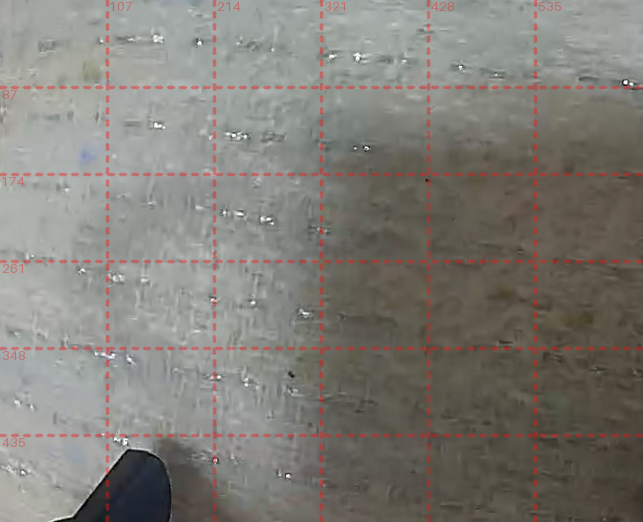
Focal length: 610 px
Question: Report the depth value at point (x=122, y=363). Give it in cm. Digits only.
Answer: 13.1

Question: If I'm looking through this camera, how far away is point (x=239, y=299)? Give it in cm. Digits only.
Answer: 12.7

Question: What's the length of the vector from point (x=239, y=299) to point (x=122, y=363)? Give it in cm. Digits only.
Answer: 3.2

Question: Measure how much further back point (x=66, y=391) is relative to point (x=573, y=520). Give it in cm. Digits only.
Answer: 2.6

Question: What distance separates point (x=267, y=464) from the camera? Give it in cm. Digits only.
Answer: 12.2

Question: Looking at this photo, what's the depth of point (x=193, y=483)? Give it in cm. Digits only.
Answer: 12.5

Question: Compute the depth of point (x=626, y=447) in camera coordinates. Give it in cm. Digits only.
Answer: 10.7

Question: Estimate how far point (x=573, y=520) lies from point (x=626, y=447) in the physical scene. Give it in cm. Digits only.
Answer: 1.9

